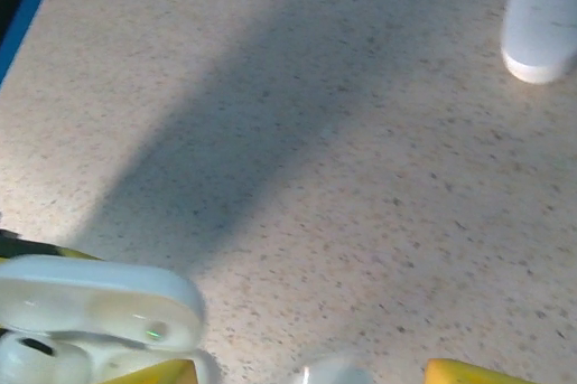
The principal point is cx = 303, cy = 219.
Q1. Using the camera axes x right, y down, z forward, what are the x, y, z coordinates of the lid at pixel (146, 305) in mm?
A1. (-37, 20, 102)

